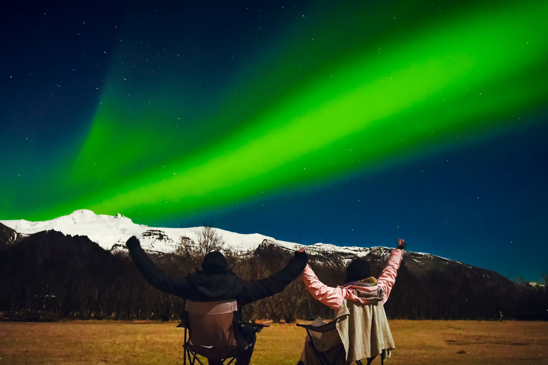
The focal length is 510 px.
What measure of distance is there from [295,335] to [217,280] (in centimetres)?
1886

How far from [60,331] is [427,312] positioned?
5604 centimetres

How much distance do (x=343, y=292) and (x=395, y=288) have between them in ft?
203

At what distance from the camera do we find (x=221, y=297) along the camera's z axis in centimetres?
589

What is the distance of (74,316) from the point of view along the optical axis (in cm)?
5082

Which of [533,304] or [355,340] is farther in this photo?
[533,304]

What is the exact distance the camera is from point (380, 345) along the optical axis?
620cm

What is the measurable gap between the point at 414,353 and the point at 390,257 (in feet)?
26.5

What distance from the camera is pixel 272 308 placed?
1648 inches

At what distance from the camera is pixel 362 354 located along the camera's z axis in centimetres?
608

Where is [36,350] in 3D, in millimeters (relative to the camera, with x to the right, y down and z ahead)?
(-5866, 4169, 12548)

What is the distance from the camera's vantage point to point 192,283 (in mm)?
5921

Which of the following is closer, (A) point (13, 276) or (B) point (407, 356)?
(B) point (407, 356)

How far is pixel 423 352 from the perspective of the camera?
1400 cm

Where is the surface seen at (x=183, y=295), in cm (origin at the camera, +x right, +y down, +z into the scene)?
(-105, 132, 589)

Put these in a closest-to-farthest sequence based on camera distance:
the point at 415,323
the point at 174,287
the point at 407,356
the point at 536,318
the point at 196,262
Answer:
1. the point at 174,287
2. the point at 407,356
3. the point at 196,262
4. the point at 415,323
5. the point at 536,318

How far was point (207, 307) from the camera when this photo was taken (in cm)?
589

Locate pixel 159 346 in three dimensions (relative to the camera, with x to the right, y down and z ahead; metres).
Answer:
(-3.37, 4.86, 14.99)

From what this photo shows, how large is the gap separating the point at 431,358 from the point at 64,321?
3903cm

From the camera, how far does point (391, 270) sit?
6674mm

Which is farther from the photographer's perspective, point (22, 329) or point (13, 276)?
point (13, 276)

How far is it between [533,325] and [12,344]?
132 ft

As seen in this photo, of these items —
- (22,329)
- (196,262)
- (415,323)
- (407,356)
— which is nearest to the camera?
(407,356)
